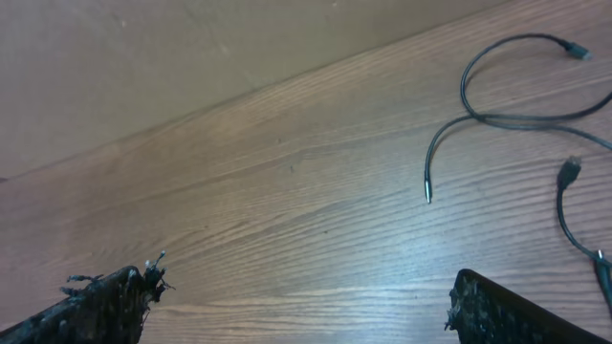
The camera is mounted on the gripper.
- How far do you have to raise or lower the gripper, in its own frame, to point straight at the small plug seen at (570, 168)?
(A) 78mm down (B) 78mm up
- (A)
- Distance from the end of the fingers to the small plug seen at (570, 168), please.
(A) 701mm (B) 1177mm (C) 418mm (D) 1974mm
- (C)
